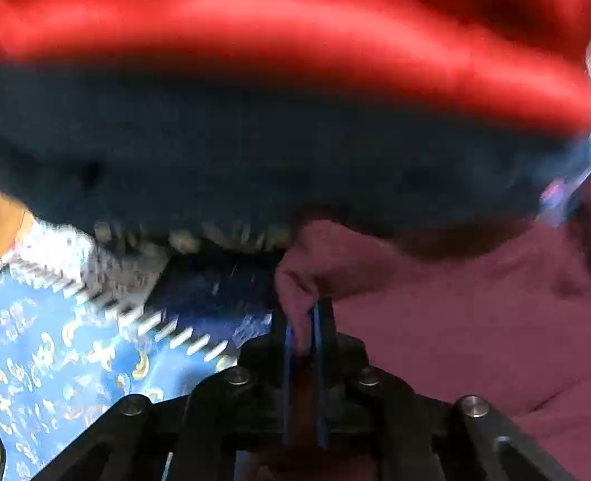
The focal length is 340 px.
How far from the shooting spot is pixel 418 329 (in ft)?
0.42

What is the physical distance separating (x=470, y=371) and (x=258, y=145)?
119 mm

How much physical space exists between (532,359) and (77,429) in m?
0.22

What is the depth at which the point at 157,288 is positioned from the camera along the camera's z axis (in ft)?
0.56

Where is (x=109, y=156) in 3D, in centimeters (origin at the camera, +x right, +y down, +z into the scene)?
(-4.4, -1.9, 7.1)

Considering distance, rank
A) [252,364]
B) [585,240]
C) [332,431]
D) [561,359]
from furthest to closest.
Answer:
[585,240]
[561,359]
[252,364]
[332,431]

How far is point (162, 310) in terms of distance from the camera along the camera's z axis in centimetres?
16.6

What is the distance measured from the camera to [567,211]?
0.584 ft

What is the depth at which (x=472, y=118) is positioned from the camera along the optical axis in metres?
0.06

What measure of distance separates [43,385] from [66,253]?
8.5 centimetres

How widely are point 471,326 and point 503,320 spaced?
0.74 inches

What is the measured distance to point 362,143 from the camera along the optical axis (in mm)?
72

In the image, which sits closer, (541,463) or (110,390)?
(541,463)

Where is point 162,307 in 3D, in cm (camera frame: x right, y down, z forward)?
(-6.9, 3.5, 16.7)

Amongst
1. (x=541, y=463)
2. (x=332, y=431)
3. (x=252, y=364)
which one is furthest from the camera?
(x=252, y=364)

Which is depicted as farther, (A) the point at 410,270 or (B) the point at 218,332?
(B) the point at 218,332

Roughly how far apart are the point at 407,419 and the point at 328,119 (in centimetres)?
6.4

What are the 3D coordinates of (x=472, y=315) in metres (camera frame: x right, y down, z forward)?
(0.076, 0.033, 0.133)

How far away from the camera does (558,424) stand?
0.10 m

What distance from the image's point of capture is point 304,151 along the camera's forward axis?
74mm

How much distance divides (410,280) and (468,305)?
3.0 centimetres

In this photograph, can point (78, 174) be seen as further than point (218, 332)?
No

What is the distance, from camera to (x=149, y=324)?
161mm
